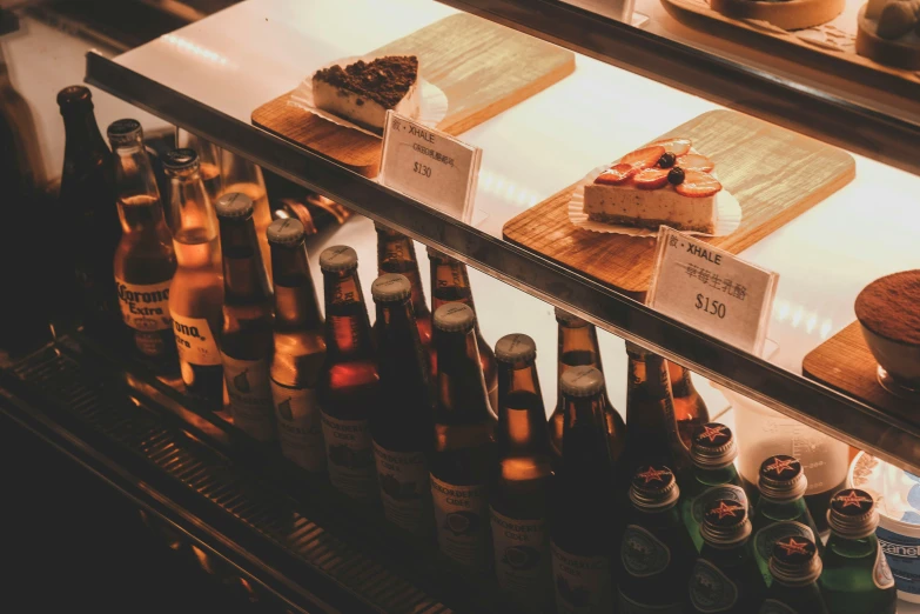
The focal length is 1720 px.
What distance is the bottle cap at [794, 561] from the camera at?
103.5 centimeters.
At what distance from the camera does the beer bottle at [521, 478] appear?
118.5 centimeters.
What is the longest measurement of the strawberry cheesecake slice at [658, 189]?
9.4 centimeters.
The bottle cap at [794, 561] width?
3.1 centimeters.
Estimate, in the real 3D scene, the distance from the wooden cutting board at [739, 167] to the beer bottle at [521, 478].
26.9 centimeters.
